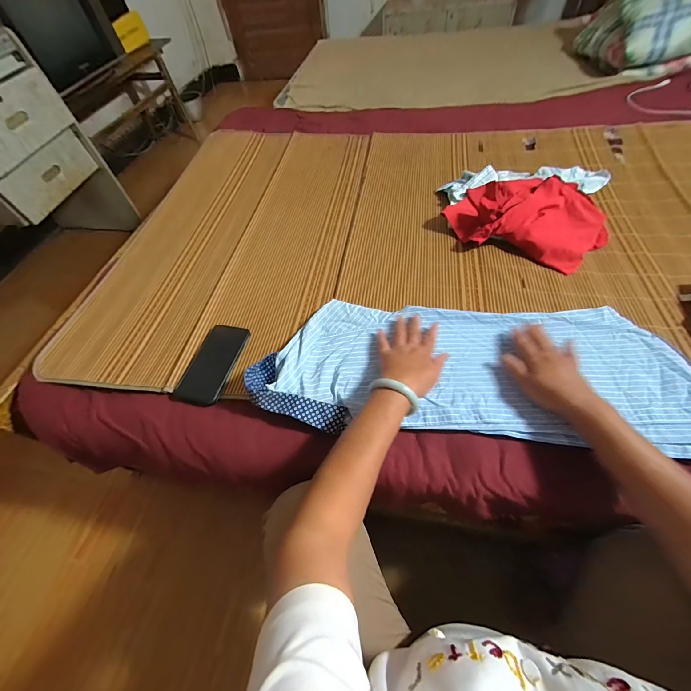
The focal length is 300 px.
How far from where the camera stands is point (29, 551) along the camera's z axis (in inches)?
31.22

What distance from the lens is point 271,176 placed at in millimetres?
893

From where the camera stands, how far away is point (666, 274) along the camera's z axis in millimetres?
608

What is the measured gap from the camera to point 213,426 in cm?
49.5

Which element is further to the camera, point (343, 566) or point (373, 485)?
point (373, 485)

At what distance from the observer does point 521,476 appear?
0.43 m

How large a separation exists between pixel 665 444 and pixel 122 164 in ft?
8.31

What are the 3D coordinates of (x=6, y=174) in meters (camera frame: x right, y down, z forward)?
(-1.072, -0.541, 0.957)

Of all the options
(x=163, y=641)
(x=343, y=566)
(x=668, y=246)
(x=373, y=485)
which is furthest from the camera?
(x=163, y=641)

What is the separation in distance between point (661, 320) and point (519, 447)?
0.38 metres

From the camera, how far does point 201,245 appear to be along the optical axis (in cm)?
74.8

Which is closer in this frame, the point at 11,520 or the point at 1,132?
the point at 11,520

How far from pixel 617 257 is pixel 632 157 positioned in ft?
1.90

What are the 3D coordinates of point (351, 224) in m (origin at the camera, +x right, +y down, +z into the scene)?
(0.016, -0.309, 0.770)

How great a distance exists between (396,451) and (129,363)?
511mm

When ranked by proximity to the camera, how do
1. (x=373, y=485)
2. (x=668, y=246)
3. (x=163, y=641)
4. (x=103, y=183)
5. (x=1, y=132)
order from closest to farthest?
1. (x=373, y=485)
2. (x=668, y=246)
3. (x=163, y=641)
4. (x=1, y=132)
5. (x=103, y=183)

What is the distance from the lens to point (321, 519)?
1.083ft

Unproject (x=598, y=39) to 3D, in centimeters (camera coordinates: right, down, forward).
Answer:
(101.5, -122.9, 121.4)

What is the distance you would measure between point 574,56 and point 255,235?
157.6cm

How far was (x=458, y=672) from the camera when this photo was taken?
0.23 meters

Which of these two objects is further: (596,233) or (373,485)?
(596,233)

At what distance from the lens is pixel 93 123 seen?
1.52 meters

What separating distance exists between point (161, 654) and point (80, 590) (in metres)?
0.26
